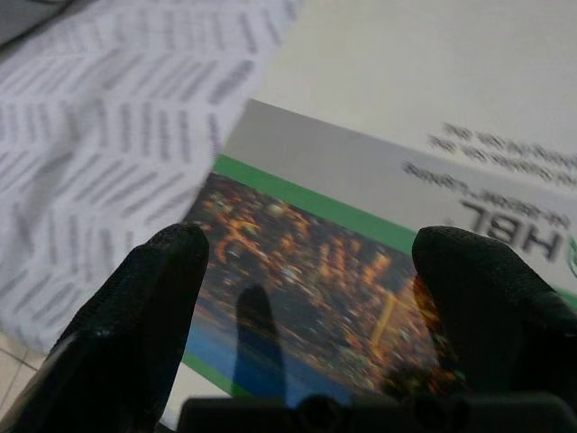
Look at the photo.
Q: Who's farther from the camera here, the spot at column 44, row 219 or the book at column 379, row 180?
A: spot at column 44, row 219
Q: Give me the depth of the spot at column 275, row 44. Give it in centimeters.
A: 18.8
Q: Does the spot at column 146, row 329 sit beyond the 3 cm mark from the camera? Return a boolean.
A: True
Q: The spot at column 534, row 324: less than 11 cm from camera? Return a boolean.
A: True
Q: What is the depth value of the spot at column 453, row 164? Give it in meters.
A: 0.137
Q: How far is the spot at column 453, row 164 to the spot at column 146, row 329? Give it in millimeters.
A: 119
